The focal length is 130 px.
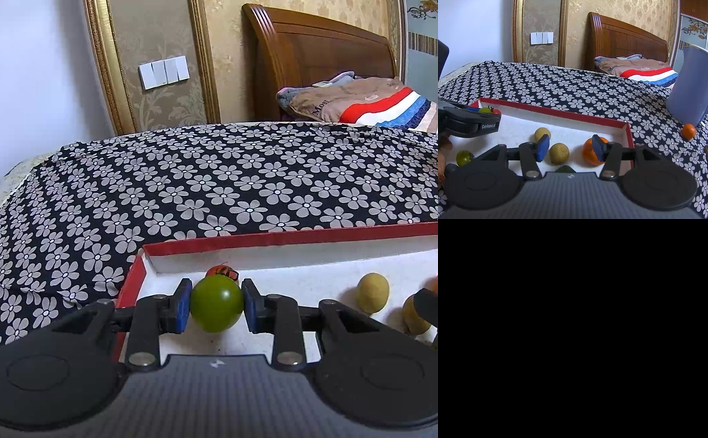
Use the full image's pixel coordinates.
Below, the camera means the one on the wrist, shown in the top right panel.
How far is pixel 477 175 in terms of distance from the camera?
1.78 inches

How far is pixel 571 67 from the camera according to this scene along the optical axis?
1141 mm

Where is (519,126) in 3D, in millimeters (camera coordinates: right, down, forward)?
(-102, 33, 232)

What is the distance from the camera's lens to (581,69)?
1205 millimetres

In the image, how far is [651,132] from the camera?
10.00 inches

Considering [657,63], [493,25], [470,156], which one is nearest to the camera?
[470,156]

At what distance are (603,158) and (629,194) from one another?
0.05 metres

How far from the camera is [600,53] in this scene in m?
1.04

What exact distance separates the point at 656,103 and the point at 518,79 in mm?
471

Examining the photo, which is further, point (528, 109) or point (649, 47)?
point (649, 47)

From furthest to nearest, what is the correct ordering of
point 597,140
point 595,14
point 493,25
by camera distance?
1. point 595,14
2. point 493,25
3. point 597,140

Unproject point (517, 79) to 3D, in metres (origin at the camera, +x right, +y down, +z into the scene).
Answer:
(-0.192, -0.105, 0.413)

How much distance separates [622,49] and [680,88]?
3.465ft

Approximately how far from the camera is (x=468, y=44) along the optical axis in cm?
61.0

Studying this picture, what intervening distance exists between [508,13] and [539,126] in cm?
93.6

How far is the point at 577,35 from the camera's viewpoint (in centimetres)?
99.4

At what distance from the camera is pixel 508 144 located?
0.20 metres

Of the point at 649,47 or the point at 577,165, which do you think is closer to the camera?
the point at 577,165

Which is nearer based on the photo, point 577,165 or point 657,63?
point 577,165

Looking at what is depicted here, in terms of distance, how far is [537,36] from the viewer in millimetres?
803

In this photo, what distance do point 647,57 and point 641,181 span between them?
1.86 m

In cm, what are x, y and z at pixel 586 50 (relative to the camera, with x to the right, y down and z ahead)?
(13.0, -53.8, 109.8)

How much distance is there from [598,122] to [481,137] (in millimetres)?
221
